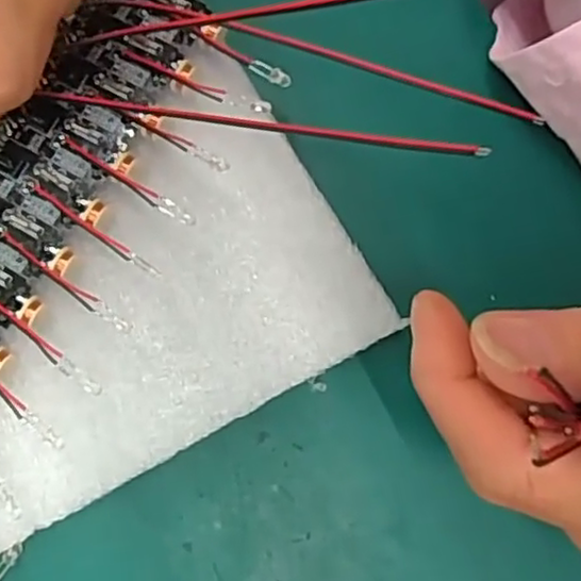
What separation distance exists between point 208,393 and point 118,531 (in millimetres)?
45

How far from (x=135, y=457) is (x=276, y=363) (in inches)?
1.74

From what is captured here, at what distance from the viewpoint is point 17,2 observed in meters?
0.160

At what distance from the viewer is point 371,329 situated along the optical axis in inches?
7.81

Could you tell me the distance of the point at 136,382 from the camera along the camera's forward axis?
0.190m

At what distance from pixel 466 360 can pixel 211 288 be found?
7.2 cm

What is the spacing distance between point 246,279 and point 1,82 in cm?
8.2

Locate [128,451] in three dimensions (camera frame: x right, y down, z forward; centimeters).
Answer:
(-4.3, 4.2, 18.6)

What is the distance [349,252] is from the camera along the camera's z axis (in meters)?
0.201

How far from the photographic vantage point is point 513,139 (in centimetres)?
22.3

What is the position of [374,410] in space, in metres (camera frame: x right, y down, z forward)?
(0.021, 0.032, 0.204)

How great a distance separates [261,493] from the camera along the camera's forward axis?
0.197 m

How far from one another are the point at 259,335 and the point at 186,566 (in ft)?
0.211

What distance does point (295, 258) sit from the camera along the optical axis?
198 millimetres

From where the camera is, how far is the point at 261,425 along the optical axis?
0.201 meters

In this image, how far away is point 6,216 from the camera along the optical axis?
0.189m

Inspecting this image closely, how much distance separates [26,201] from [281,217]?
71 mm

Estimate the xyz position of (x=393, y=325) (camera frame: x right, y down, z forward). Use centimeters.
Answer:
(2.6, 0.9, 19.9)
